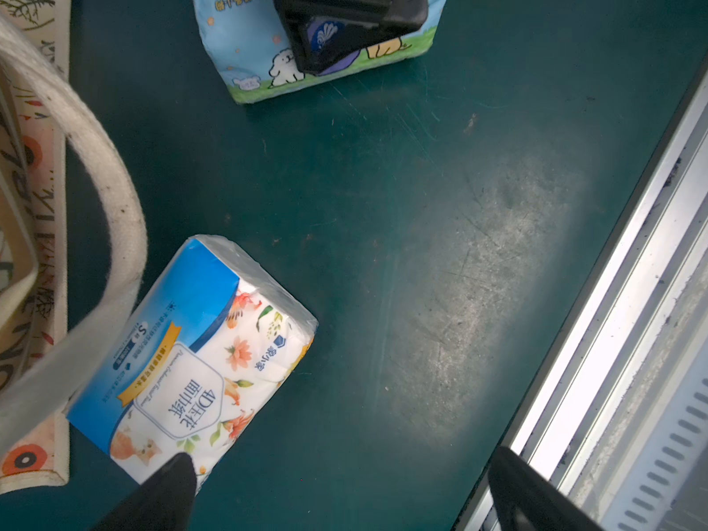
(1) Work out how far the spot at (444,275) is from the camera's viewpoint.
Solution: By my estimate, the spot at (444,275) is 22.6 centimeters from the camera.
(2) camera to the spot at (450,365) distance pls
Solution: The range from the camera to the spot at (450,365) is 22.9 centimeters.
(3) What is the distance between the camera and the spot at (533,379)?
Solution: From the lens, the spot at (533,379) is about 23.4 centimeters away.
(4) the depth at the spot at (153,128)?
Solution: The camera depth at the spot at (153,128) is 21.8 centimeters.
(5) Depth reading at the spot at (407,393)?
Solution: The range from the camera to the spot at (407,393) is 22.9 centimeters.
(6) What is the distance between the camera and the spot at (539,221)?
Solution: In this image, the depth of the spot at (539,221) is roughly 22.6 centimeters.
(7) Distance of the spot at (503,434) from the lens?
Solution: The spot at (503,434) has a depth from the camera of 23.6 centimeters.
